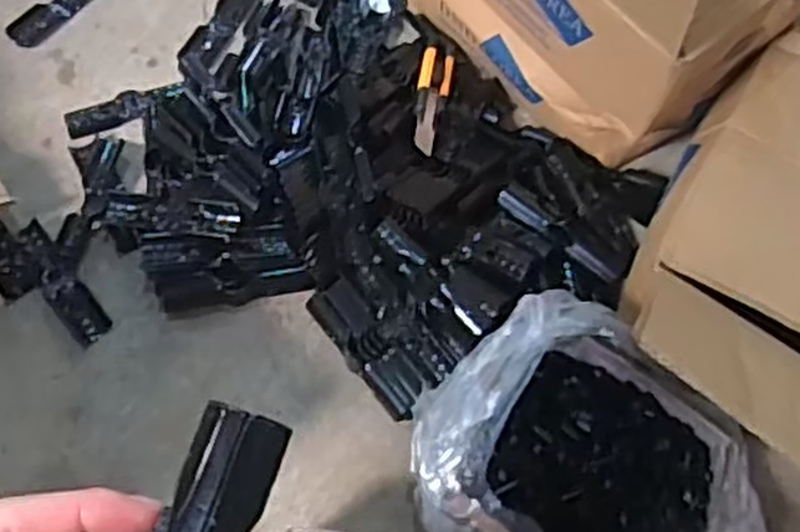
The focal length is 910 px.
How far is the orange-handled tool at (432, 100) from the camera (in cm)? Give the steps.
Edges: (439, 48), (423, 154)
Real size across the line of sight ≈ 10.5 cm
Size in the image = √((439 − 423)² + (154 − 48)²) = 107 px
Distance = focal length × real size / size in the image = 910 × 10.5 / 107 = 89.3 cm
